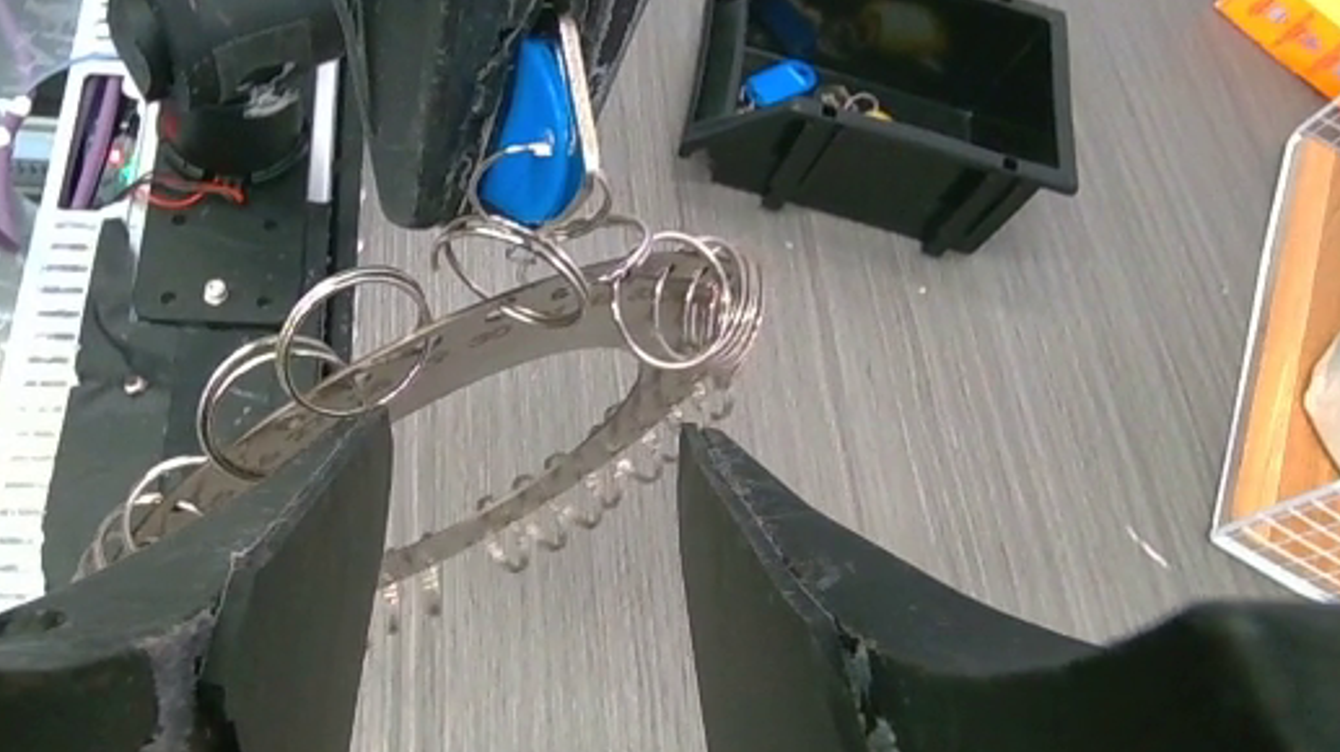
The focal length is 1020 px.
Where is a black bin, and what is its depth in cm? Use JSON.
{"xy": [955, 66], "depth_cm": 55.6}
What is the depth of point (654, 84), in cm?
55.3
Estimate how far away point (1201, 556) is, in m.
0.475
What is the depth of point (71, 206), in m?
0.460
